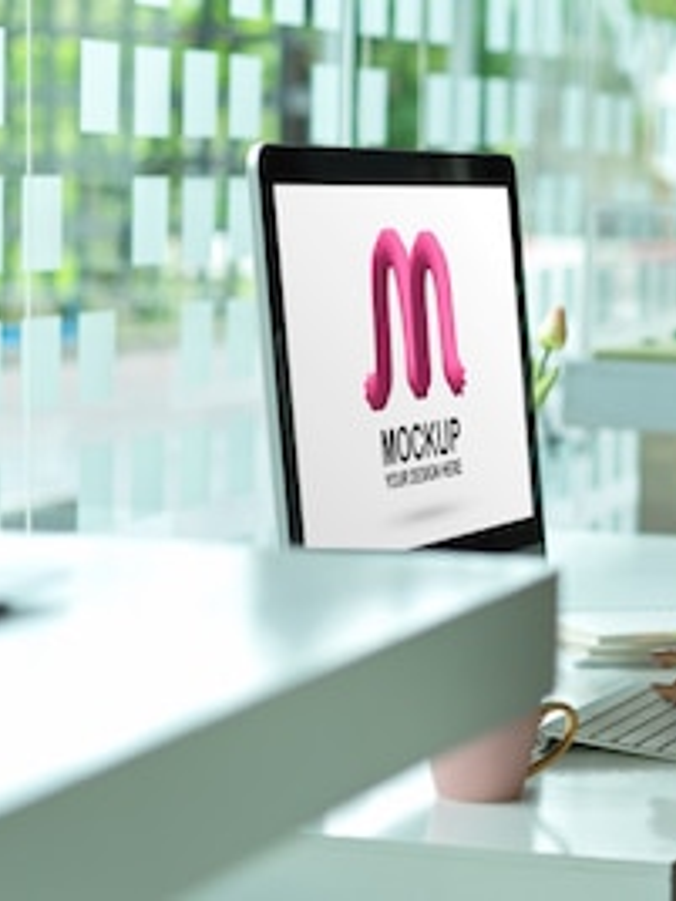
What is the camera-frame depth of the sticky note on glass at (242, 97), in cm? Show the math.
Edge pixels: (245, 54), (243, 140)
Physical size across the line of sight ≈ 12.2 cm
Size in pixels = √((245 − 243)² + (140 − 54)²) = 86 px
Focal length ≈ 2940 px
Distance from the camera = focal length × physical size ÷ size in pixels = 2940 × 12.2 ÷ 86 = 417.1 cm
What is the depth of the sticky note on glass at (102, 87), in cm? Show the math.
Edge pixels: (100, 39), (98, 134)
Physical size across the line of sight ≈ 11.8 cm
Size in pixels = √((100 − 98)² + (134 − 39)²) = 95 px
Distance from the camera = focal length × physical size ÷ size in pixels = 2940 × 11.8 ÷ 95 = 365.2 cm
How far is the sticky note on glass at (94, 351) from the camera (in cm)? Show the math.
Edge pixels: (96, 310), (96, 401)
Physical size across the line of sight ≈ 11.4 cm
Size in pixels = 401 − 310 = 91 px
Distance from the camera = focal length × physical size ÷ size in pixels = 2940 × 11.4 ÷ 91 = 368.3 cm
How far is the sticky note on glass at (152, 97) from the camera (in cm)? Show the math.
Edge pixels: (152, 47), (152, 138)
Physical size across the line of sight ≈ 11.9 cm
Size in pixels = 138 − 47 = 91 px
Distance from the camera = focal length × physical size ÷ size in pixels = 2940 × 11.9 ÷ 91 = 384.5 cm
